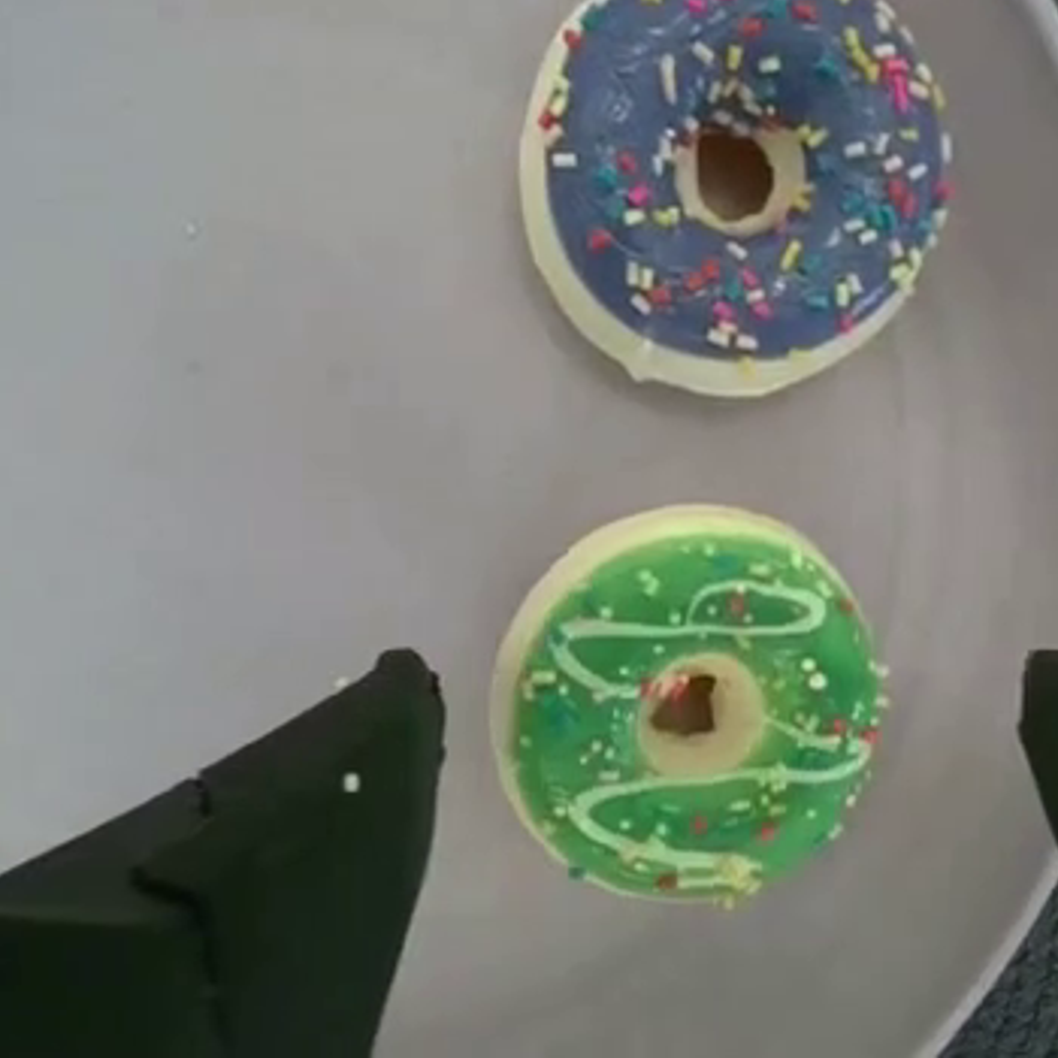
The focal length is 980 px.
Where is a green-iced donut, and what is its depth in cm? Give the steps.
Position in the image: (690, 705)
Opposite edges: (494, 704), (884, 704)
Size in pixels = 884 - 494 = 390 px
True size: about 4.5 cm
Distance from the camera = focal length * true size / size in pixels = 980 * 4.5 / 390 = 11.3 cm
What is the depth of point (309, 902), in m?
0.07
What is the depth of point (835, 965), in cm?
12.3
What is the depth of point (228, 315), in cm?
10.9
